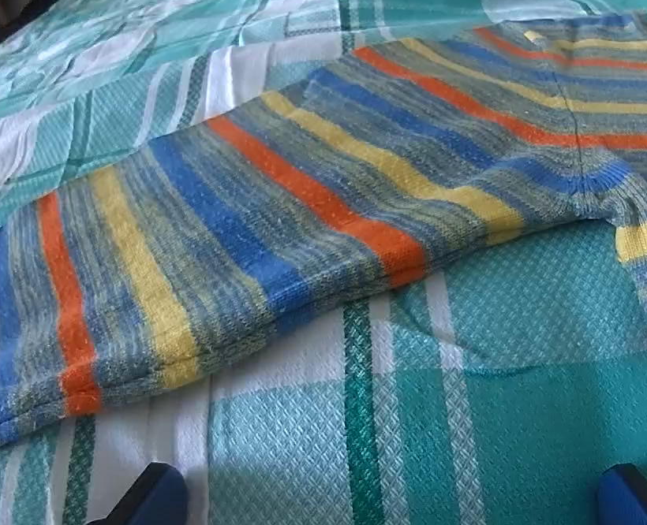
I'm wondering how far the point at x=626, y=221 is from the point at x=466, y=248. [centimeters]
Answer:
roughly 4.4 cm
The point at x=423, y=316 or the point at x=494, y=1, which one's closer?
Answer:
the point at x=423, y=316
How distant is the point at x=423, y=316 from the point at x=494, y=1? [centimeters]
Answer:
roughly 27.5 cm
